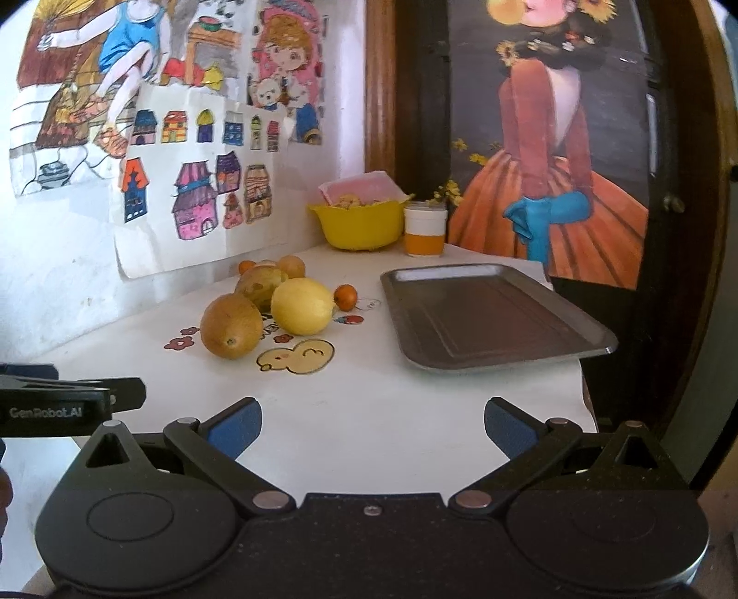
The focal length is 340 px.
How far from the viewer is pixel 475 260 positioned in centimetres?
65.6

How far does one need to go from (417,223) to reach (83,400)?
60.9 cm

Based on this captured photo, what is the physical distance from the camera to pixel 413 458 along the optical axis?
0.183 metres

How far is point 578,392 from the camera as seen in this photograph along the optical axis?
0.757 feet

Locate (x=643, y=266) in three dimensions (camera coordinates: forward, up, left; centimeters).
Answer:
(77.2, 15.2, -79.1)

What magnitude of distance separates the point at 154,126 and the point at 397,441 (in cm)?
46.4

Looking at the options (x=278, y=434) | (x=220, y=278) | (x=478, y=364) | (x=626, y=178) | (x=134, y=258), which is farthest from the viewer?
(x=626, y=178)

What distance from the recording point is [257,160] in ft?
1.753

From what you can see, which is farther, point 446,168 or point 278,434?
point 446,168

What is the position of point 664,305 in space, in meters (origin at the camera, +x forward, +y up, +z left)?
(0.756, 0.038, -0.874)

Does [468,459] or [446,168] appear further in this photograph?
[446,168]

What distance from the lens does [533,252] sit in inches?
35.54

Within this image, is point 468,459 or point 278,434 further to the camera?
point 278,434

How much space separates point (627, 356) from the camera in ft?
2.865

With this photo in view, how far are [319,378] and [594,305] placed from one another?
0.940 meters

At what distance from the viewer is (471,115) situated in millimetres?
831

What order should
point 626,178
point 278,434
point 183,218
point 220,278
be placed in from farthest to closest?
point 626,178 > point 220,278 > point 183,218 > point 278,434

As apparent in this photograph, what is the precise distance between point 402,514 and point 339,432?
0.520ft

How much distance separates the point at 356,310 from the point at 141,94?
0.406 metres

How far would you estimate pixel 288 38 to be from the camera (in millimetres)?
513

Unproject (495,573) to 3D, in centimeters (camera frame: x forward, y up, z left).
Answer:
(3.7, -3.7, -1.8)

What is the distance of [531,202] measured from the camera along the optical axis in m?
0.856

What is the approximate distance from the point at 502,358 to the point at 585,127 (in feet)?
2.789
